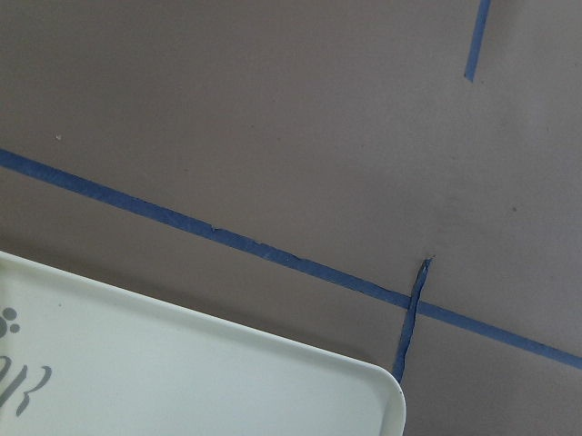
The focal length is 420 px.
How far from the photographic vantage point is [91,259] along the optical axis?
0.851 feet

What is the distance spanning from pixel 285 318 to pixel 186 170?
122 millimetres

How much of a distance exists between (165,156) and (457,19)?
28.6 centimetres

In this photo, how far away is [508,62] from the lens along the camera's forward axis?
391 mm

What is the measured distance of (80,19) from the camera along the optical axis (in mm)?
273

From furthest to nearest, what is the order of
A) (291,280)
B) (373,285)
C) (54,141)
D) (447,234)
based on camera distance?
(447,234), (373,285), (291,280), (54,141)

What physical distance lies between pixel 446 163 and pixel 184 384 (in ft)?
0.867

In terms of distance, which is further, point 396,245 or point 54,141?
point 396,245

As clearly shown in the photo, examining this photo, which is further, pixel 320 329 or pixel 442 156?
pixel 442 156

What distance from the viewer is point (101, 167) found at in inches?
10.52

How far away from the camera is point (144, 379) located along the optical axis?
26.0 centimetres

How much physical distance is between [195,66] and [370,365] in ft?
0.802

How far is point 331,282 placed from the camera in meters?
0.310

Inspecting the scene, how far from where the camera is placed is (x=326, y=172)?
1.045ft

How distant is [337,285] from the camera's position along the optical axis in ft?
1.022

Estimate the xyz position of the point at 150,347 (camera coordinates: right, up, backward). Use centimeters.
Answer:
(-8.8, -7.9, -26.3)

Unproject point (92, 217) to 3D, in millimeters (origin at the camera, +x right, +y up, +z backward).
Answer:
(-124, 2, -262)

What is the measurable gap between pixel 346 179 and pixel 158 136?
0.455ft

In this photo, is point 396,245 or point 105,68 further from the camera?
point 396,245

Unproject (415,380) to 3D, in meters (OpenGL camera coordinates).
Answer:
(0.095, -0.123, -0.324)

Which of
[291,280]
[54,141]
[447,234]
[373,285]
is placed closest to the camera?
[54,141]

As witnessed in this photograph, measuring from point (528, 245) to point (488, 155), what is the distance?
0.088 meters

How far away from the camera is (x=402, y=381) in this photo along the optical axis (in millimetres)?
320
